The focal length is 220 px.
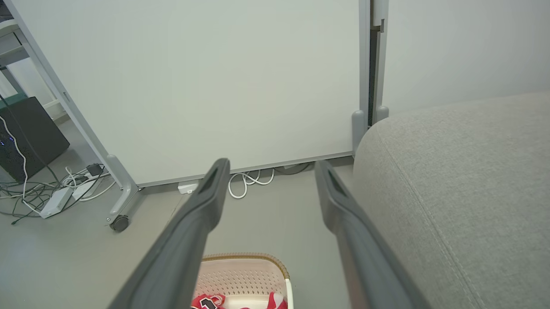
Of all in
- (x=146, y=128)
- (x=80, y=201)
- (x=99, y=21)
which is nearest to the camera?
(x=99, y=21)

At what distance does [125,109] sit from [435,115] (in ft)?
2.929

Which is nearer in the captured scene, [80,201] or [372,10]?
[372,10]

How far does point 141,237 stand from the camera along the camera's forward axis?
778 millimetres

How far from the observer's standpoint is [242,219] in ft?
2.473

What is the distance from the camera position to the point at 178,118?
755 mm

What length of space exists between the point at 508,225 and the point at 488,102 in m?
0.312

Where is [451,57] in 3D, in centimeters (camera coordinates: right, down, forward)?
(52.1, -28.6, 62.1)

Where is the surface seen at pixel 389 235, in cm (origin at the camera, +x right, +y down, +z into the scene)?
(16.6, 11.7, 31.1)

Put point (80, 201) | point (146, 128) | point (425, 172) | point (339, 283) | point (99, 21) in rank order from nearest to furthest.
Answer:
point (425, 172)
point (339, 283)
point (99, 21)
point (146, 128)
point (80, 201)

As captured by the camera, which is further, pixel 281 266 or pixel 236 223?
pixel 236 223

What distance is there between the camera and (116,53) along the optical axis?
0.635 m

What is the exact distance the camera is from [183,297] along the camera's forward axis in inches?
2.31

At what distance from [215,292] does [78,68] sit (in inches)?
31.09

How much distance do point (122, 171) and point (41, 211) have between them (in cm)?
60.7

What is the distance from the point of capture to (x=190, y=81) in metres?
0.681

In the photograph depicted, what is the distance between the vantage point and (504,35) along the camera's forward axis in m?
0.575

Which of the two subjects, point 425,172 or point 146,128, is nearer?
point 425,172

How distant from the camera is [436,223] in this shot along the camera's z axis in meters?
0.244

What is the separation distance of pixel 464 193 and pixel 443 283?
4.24 inches

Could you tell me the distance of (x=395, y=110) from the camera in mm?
725

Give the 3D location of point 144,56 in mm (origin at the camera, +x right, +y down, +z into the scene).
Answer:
(-393, -296, 641)

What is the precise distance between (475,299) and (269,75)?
645mm
